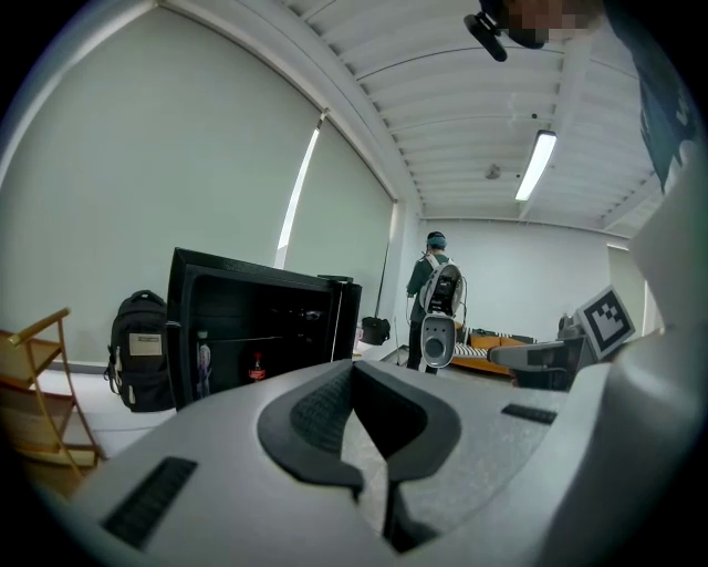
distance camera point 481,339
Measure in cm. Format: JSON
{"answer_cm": 223.8}
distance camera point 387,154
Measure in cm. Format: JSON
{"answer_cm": 174.2}
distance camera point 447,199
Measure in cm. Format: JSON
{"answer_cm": 273.3}
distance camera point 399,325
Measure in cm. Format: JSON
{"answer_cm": 271.4}
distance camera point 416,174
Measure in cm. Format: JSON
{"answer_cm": 226.3}
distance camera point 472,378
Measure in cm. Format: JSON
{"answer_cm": 189.5}
